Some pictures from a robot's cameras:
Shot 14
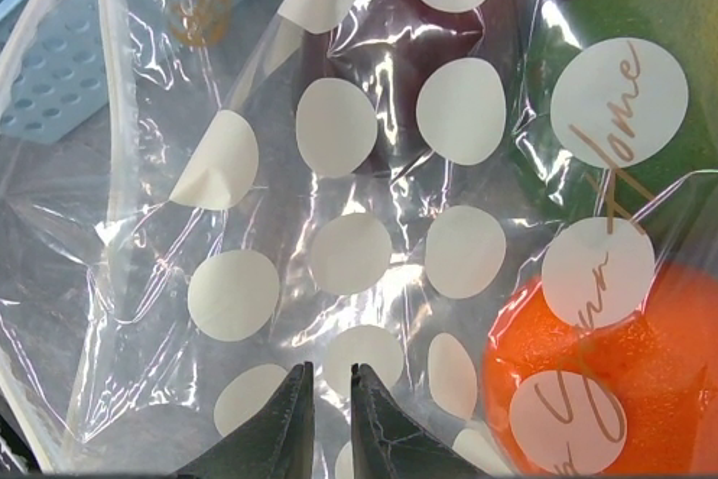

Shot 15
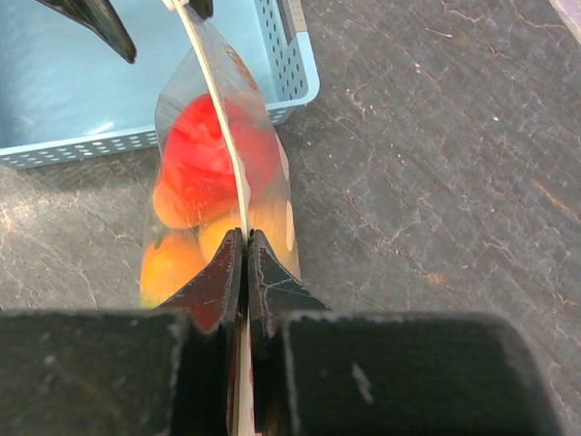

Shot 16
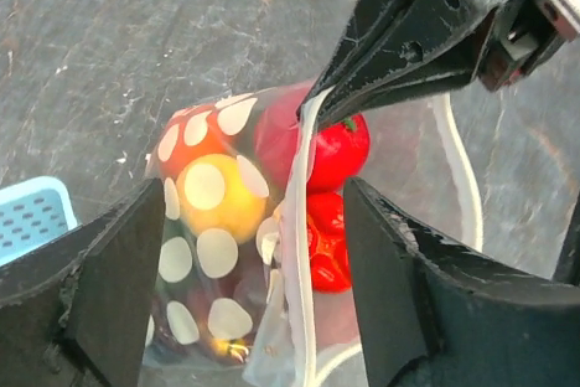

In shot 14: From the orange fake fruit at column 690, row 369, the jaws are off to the left as seen in the photo.
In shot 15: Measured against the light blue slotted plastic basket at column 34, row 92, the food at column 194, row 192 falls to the right in the image.
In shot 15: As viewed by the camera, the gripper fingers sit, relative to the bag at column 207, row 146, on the right.
